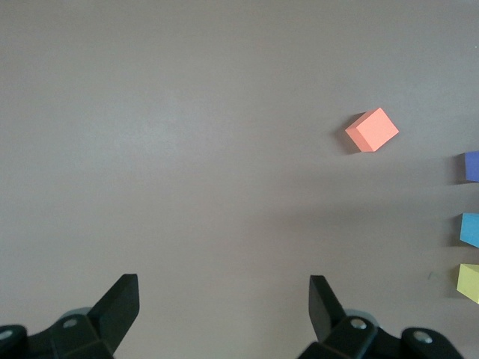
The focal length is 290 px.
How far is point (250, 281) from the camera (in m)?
0.66
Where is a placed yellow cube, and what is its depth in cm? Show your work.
Position in the image: (468, 280)
Edges: (467, 264), (467, 296)
Apparent span = 296 - 264 = 32 px
True span ≈ 6.7 cm
Distance from the camera = focal length × true span / apparent span = 290 × 6.7 / 32 = 60.7 cm
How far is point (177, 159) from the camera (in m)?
0.63
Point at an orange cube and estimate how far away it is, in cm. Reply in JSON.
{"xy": [373, 129], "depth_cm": 55.4}
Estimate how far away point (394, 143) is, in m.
0.62
